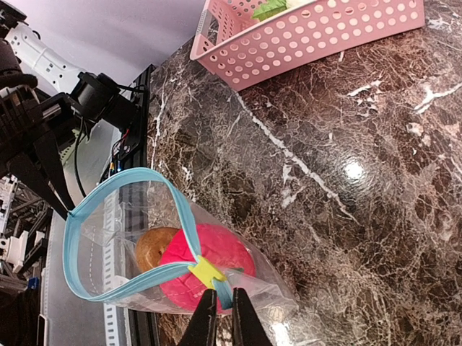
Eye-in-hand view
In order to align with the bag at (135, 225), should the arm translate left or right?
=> Left
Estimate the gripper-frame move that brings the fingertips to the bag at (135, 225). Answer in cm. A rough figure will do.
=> Left 7 cm, down 3 cm, forward 9 cm
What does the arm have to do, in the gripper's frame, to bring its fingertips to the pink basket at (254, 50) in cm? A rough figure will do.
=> Right 3 cm, up 10 cm, forward 23 cm
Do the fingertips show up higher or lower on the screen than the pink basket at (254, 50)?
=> Lower
